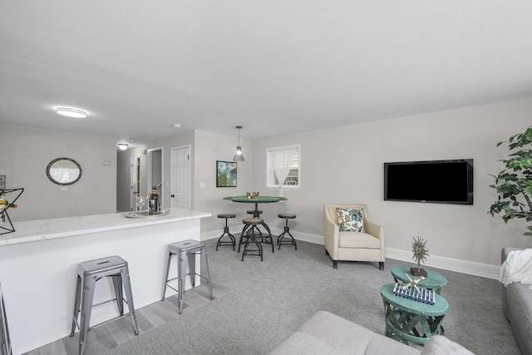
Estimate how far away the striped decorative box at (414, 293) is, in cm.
182.7
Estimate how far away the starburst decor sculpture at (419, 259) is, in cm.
219.7
